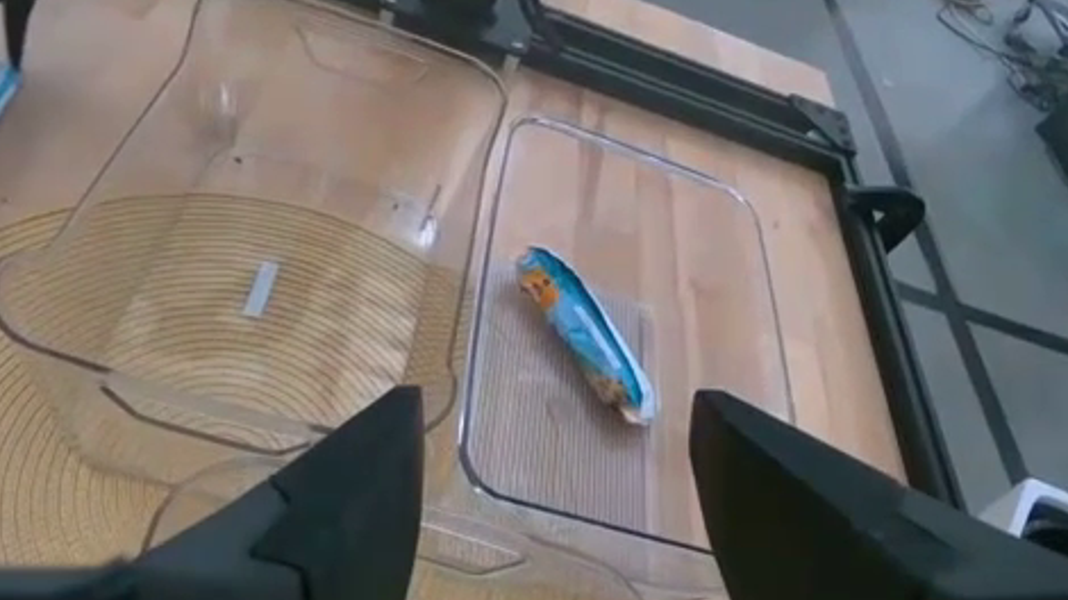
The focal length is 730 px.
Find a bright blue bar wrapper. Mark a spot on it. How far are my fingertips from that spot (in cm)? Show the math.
Where the fingertips would meet: at (557, 441), depth ~ 10.9 cm
Bright blue bar wrapper: at (548, 282), depth ~ 44.1 cm
Forward = object depth - fingertip depth = 44.1 - 10.9 = 33.2 cm
Right of the fingertips ~ 2.7 cm
Down from the fingertips ~ -3.9 cm
Total distance = sqrt(forward**2 + right**2 + down**2) = sqrt(33.2**2 + 2.7**2 + (-3.9)**2) = 33.5 cm
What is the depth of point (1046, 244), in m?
2.553
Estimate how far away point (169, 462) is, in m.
0.330
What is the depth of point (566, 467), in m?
0.401
